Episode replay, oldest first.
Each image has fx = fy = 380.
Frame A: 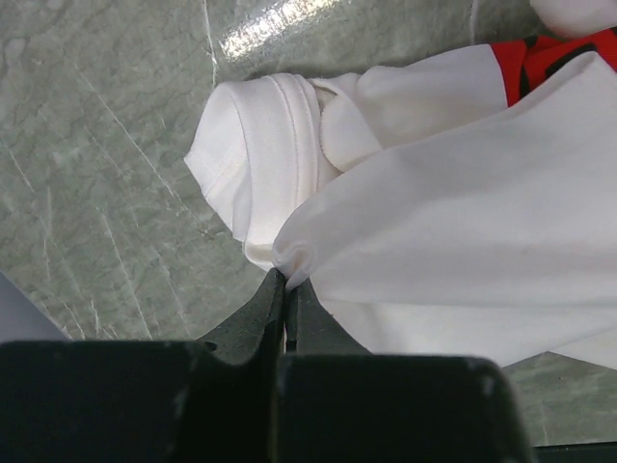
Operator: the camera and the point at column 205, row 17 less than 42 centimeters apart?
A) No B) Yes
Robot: B) Yes
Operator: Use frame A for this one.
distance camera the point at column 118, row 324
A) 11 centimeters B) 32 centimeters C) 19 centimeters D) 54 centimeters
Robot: B) 32 centimeters
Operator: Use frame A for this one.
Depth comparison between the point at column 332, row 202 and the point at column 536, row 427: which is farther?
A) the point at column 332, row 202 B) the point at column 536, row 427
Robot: B) the point at column 536, row 427
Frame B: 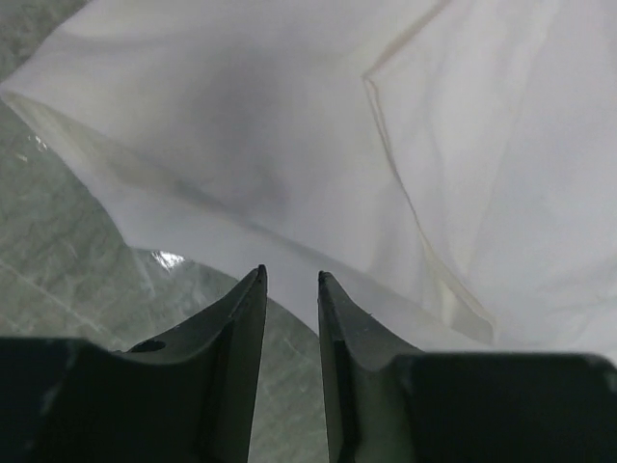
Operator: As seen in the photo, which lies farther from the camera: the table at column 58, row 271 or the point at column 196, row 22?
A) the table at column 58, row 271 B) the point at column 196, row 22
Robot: A) the table at column 58, row 271
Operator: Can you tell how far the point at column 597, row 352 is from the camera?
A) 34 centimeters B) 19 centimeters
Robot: A) 34 centimeters
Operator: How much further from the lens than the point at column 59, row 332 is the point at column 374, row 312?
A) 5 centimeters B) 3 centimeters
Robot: A) 5 centimeters
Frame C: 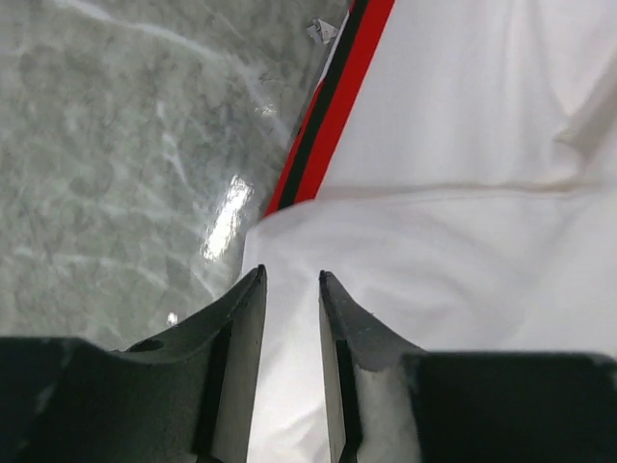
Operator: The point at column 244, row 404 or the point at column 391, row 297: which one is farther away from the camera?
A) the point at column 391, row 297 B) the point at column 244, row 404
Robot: A) the point at column 391, row 297
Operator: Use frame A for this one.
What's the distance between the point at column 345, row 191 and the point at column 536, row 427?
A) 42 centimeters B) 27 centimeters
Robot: B) 27 centimeters
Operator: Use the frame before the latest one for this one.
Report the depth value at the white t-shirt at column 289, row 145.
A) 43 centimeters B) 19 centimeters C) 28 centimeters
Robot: B) 19 centimeters
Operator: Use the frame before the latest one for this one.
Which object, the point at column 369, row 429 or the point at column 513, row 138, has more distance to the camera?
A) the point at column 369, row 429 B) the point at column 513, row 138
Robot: B) the point at column 513, row 138
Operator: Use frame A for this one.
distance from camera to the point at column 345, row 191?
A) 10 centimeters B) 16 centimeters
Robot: B) 16 centimeters
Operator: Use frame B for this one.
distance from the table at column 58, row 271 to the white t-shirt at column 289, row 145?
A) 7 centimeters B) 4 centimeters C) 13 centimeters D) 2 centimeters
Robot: C) 13 centimeters
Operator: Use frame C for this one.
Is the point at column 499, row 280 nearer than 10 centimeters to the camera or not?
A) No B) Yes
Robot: A) No
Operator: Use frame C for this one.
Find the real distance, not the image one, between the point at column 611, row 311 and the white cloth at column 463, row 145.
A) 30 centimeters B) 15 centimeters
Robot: B) 15 centimeters
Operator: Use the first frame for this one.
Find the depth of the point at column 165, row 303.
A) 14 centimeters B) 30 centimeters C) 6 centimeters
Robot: B) 30 centimeters
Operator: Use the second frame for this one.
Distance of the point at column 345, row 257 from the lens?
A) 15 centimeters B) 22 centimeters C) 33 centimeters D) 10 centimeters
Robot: B) 22 centimeters
